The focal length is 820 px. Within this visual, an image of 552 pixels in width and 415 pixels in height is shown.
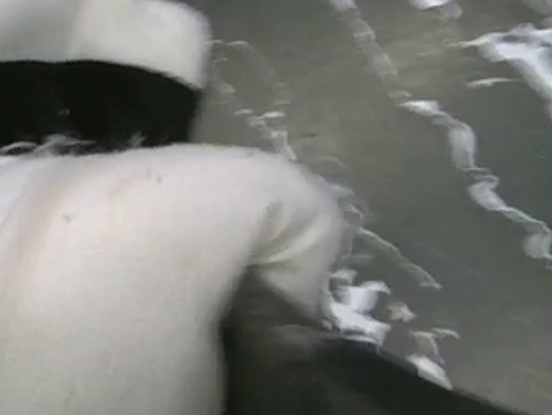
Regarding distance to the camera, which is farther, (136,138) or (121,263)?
(136,138)

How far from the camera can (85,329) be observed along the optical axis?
0.121 meters

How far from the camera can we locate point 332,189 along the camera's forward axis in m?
0.293

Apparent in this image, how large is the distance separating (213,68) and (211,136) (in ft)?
0.080

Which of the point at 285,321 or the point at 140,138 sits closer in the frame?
the point at 285,321

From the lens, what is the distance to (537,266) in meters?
0.294

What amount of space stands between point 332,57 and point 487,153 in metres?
0.059

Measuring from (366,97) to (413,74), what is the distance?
0.67 inches

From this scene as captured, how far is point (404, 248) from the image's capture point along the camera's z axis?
293 mm

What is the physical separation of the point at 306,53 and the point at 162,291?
18.3 centimetres

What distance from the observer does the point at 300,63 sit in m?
0.294

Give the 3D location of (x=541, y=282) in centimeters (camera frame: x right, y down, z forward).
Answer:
(8.2, 2.3, 29.3)

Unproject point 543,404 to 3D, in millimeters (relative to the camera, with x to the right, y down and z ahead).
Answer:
(82, 62, 292)

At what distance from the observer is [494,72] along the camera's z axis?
29.5cm

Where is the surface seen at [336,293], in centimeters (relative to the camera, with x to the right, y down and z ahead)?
(1.9, 2.9, 29.3)

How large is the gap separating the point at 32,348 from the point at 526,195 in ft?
0.692

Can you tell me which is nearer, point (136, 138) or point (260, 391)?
point (260, 391)

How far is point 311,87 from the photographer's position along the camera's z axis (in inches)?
11.57

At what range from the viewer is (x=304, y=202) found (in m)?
0.139

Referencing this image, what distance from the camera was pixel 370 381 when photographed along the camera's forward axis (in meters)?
0.095

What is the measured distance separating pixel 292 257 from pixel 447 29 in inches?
7.12
